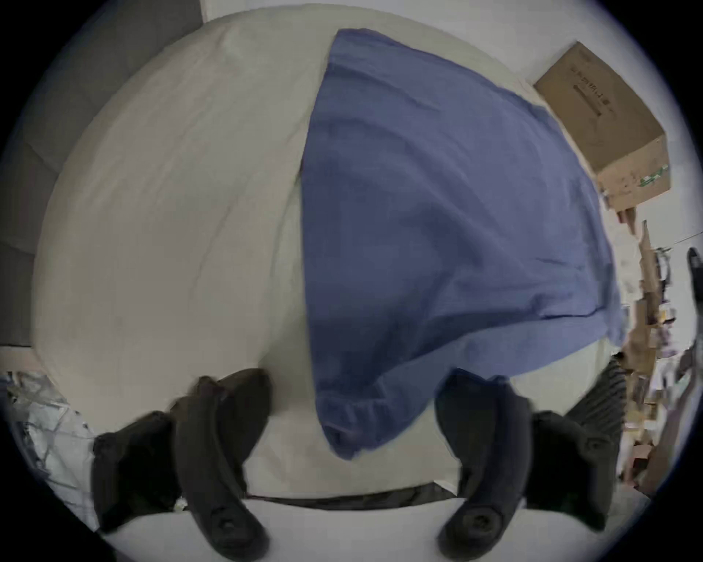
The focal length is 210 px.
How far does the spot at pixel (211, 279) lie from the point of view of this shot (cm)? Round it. 9
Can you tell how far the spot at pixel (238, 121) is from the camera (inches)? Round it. 4
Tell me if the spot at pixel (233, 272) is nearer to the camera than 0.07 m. No
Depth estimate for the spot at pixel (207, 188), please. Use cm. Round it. 9
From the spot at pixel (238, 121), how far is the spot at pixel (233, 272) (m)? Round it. 0.11
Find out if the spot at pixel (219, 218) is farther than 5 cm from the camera Yes
